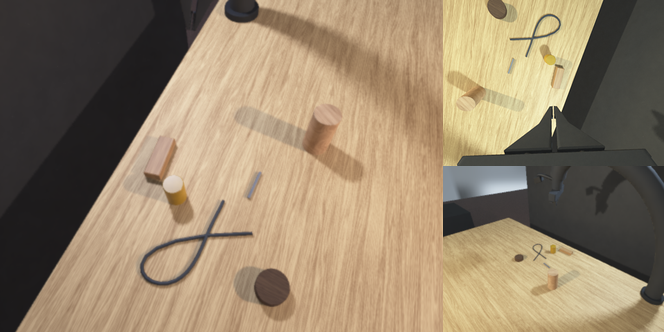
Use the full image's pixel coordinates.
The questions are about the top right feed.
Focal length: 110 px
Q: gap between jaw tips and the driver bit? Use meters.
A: 0.312 m.
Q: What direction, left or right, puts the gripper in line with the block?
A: Right.
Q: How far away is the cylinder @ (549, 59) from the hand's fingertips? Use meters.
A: 0.265 m.
